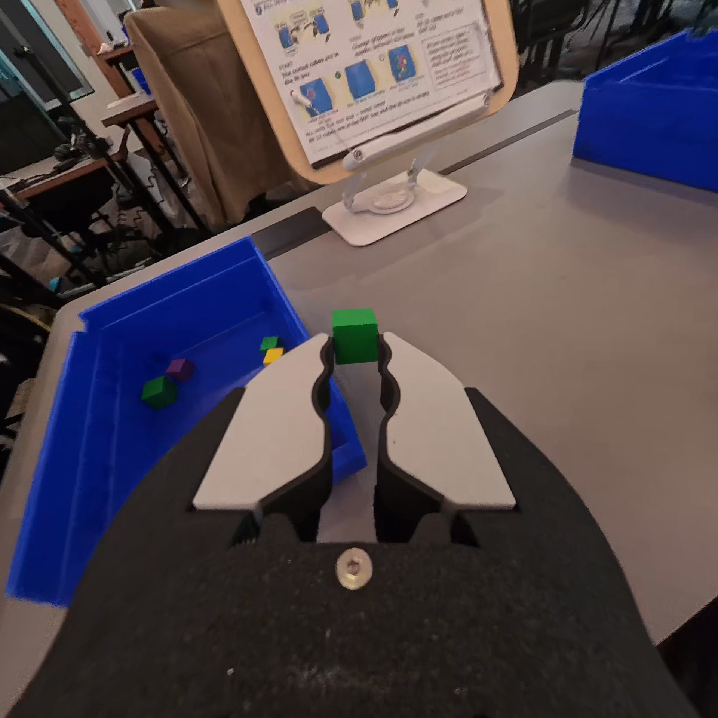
### So how far away from us is the purple cube at (180,369) in this picture?
The depth is 36.6 cm.

### What is the distance between the white stand at (392,209) and the spot at (172,112), measured point to point?
About 129.1 cm apart.

### What distance is the green cube at (354,336) from the camera at?
Looks like 13.5 cm.

### How much distance lies between the purple cube at (180,369) and the green cube at (354,336), point to point?
31.6 cm or so.

